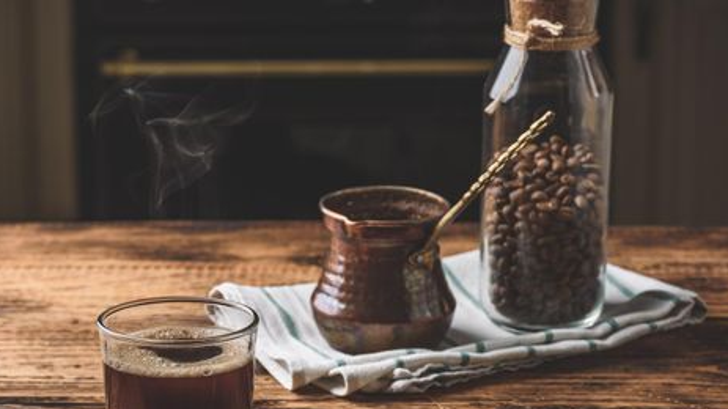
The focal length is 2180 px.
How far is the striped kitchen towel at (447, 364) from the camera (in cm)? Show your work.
Endpoints: (256, 358), (703, 302)
True size ≈ 26.8 cm
Size in the image = sqrt((703 - 256)^2 + (358 - 302)^2) = 450 px
Depth = focal length * true size / size in the image = 2180 * 26.8 / 450 = 129.8 cm
